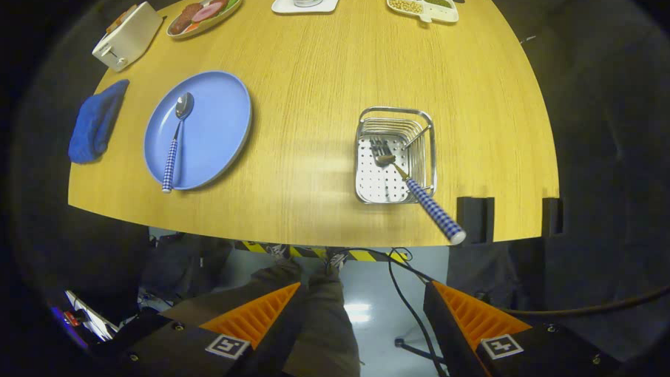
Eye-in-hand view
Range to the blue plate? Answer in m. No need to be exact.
0.32 meters

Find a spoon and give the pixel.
174,140

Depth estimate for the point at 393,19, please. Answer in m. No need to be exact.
0.35 meters

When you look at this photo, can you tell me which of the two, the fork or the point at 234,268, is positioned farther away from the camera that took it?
The point at 234,268

